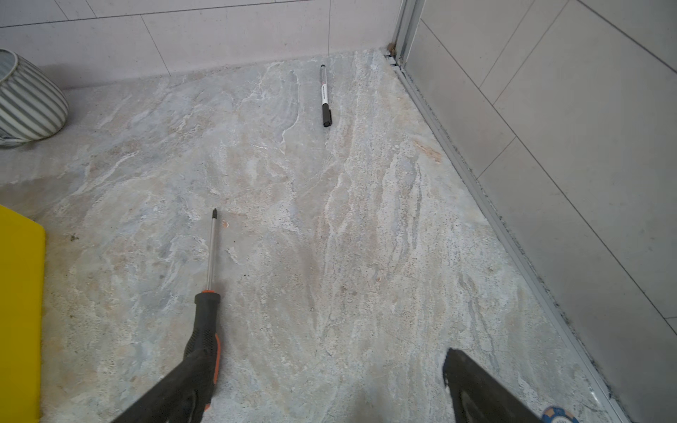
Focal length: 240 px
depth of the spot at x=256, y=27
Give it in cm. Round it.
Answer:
Relative to the camera, the spot at x=256, y=27 sits at a depth of 42 cm.
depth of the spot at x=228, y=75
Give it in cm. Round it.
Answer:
Relative to the camera, the spot at x=228, y=75 sits at a depth of 43 cm.
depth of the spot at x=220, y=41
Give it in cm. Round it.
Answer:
Relative to the camera, the spot at x=220, y=41 sits at a depth of 42 cm.
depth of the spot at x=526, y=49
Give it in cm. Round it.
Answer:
Relative to the camera, the spot at x=526, y=49 sits at a depth of 29 cm.
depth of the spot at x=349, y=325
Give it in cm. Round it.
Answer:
Relative to the camera, the spot at x=349, y=325 sits at a depth of 25 cm.
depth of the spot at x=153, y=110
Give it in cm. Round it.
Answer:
Relative to the camera, the spot at x=153, y=110 sits at a depth of 38 cm.
